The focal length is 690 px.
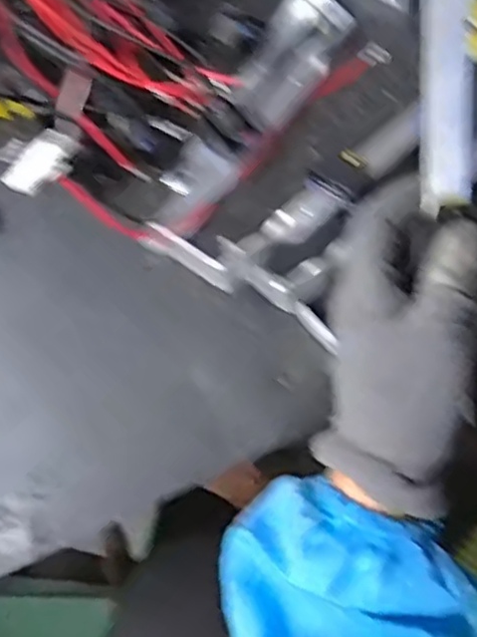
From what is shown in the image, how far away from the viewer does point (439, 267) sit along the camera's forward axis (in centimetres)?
31.1

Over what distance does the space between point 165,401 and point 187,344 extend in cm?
3.8

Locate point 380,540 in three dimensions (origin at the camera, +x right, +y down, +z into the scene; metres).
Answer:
(0.062, 0.093, 0.299)

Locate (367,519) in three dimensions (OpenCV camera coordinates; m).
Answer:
(0.057, 0.085, 0.302)

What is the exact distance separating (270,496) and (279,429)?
0.329ft

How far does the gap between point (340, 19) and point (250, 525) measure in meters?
0.398

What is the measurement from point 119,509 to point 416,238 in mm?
239

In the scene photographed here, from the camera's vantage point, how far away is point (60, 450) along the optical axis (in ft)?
1.493

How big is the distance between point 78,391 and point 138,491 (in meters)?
0.076

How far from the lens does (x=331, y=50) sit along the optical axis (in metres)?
0.531

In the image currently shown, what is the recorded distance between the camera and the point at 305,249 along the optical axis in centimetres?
43.8

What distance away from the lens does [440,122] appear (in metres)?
0.323

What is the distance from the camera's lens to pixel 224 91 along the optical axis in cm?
47.9

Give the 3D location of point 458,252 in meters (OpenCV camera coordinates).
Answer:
(0.103, -0.031, 0.311)

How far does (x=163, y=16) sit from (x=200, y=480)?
1.073ft

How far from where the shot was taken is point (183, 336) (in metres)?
0.472

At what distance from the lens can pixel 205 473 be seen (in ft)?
1.450

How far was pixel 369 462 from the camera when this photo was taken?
0.301 m
